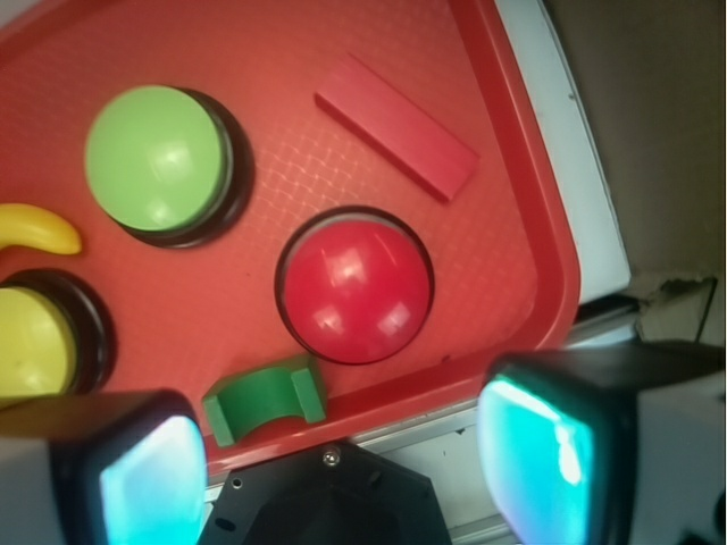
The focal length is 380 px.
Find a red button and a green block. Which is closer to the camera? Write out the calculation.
Red button: at (354, 283), depth ≈ 17.7 cm
Green block: at (286, 388), depth ≈ 20.7 cm
Depths: 17.7 < 20.7
Answer: red button
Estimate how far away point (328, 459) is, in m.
0.21
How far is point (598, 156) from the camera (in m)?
0.22
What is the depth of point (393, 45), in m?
0.21
